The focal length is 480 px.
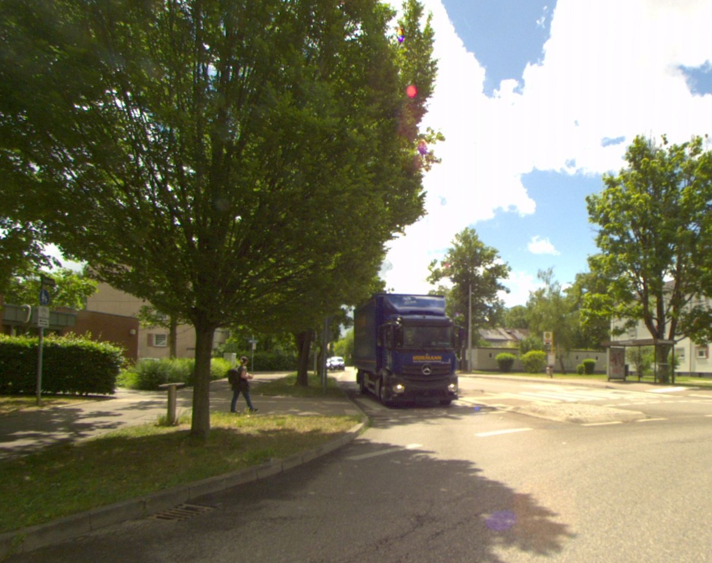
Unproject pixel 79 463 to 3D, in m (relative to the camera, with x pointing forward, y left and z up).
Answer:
(8.07, 4.00, -2.77)

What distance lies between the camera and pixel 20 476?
7329 mm

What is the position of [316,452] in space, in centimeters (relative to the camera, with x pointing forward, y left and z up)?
(821, 61, -287)

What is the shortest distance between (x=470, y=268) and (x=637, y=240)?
81.2ft

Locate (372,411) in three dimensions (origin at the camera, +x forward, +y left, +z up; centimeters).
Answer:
(1572, -65, -424)

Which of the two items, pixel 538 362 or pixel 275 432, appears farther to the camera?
pixel 538 362

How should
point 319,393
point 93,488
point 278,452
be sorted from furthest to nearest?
point 319,393 > point 278,452 > point 93,488

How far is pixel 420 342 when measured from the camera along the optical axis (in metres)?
17.0

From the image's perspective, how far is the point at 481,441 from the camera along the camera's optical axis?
29.7 ft

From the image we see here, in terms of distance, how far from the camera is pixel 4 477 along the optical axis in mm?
7271

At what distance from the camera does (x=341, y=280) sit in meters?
8.27

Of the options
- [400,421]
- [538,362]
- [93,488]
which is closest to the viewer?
[93,488]

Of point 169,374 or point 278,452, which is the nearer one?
point 278,452

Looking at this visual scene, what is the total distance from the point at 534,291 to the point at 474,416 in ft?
137

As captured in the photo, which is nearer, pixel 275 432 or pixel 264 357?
pixel 275 432

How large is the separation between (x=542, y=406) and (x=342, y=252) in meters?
11.8

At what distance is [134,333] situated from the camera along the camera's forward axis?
107ft

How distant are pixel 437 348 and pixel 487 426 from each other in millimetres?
4171

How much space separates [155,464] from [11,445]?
346 cm

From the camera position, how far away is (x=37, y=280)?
16444 millimetres

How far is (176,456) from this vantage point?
26.1 ft

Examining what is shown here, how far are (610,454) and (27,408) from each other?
14.5 m

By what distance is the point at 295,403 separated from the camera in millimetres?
17310
